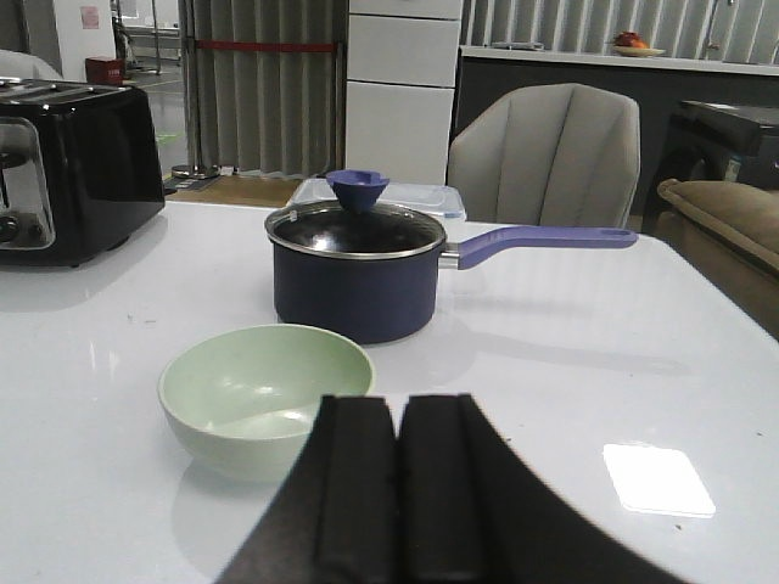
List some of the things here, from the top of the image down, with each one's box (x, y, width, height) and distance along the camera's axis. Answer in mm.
1. black toaster: [0, 78, 164, 187]; 630 mm
2. beige chair: [447, 84, 193, 144]; 1565 mm
3. brown cushion: [658, 179, 121, 91]; 1374 mm
4. dark blue saucepan: [265, 201, 372, 143]; 506 mm
5. light green bowl: [158, 324, 217, 157]; 452 mm

